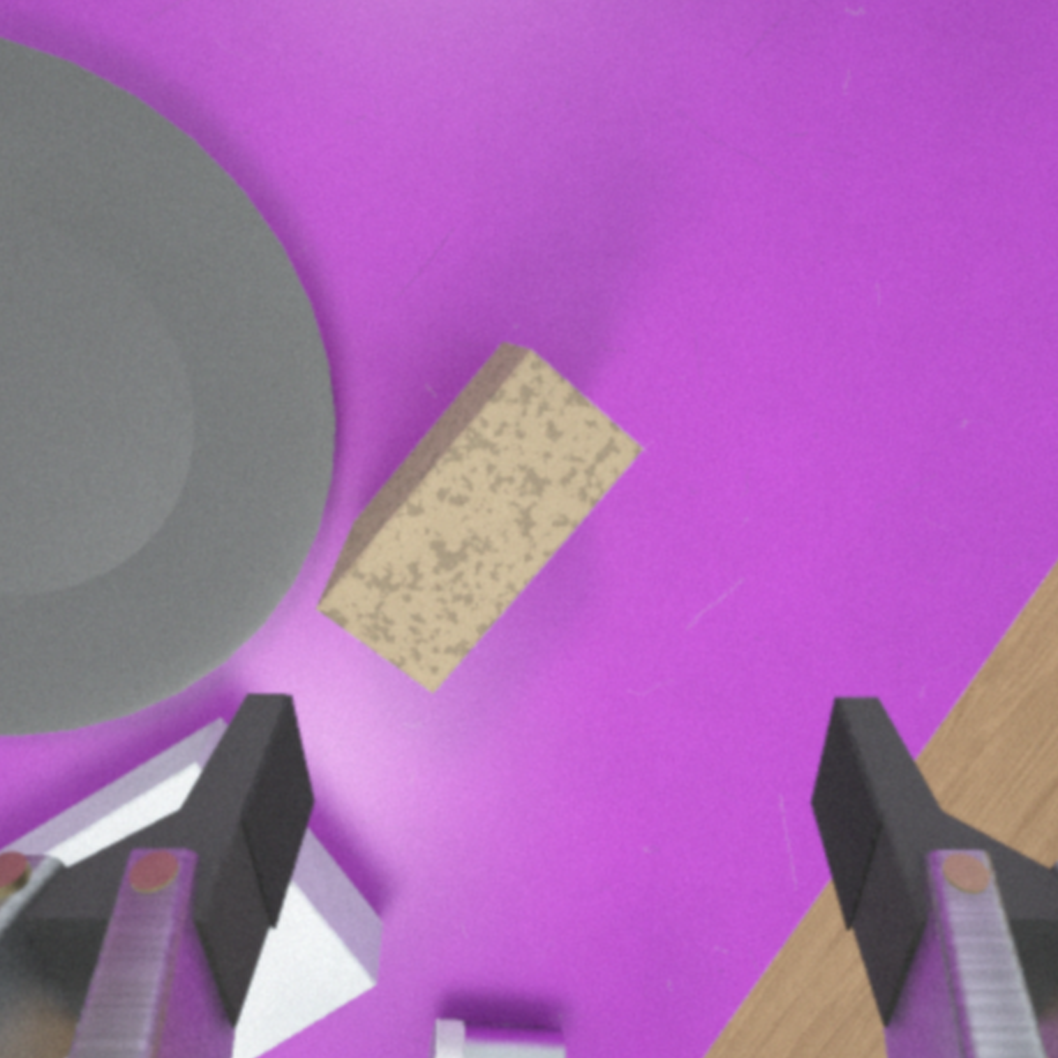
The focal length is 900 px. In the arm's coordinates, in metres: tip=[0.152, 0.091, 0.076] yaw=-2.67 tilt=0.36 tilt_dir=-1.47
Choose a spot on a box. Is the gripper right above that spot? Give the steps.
Box: pixel (474, 516)
Going straight down, the gripper lands at: (511, 567)
Gap right in the picture ≈ -0.008 m
Gap up in the picture ≈ 0.012 m
Picture right, in the arm's axes = (cos(yaw), sin(yaw)) = (cos(-2.67), sin(-2.67)) = (-0.891, -0.454)
Picture up, in the arm's axes = (-sin(yaw), cos(yaw)) = (0.454, -0.891)
Move = gap right × picture right + gap up × picture up = -0.008 × (-0.891, -0.454) + 0.012 × (0.454, -0.891) = (0.013, -0.007) m
Target = tip + move = (0.152, 0.091) + (0.013, -0.007) = (0.165, 0.084) m
Length of the move = √(0.013² + (-0.007)²) = 0.015 m
Lined up (within 0.02 m)? 0.015 < 0.02, so yes
